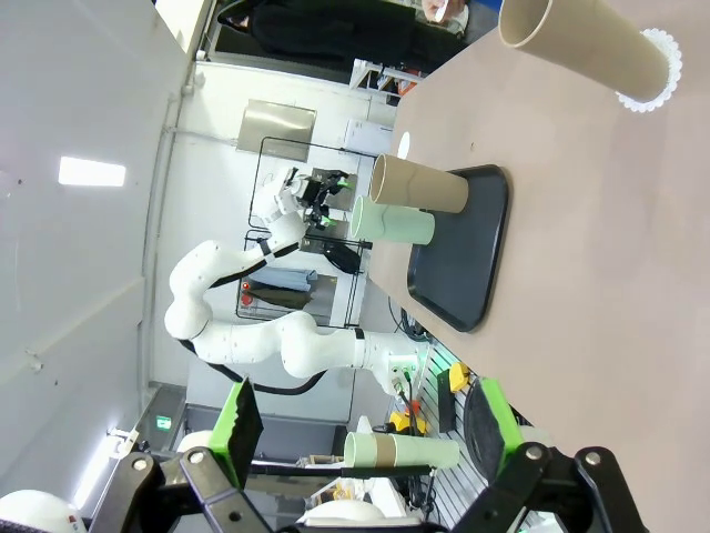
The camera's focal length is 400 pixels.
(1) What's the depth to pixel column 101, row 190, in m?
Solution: 2.7
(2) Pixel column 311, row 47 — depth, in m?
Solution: 2.2
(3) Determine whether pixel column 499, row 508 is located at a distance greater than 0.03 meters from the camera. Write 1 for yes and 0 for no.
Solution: 1
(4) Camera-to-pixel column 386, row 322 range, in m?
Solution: 3.8
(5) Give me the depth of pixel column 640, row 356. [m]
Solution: 0.3
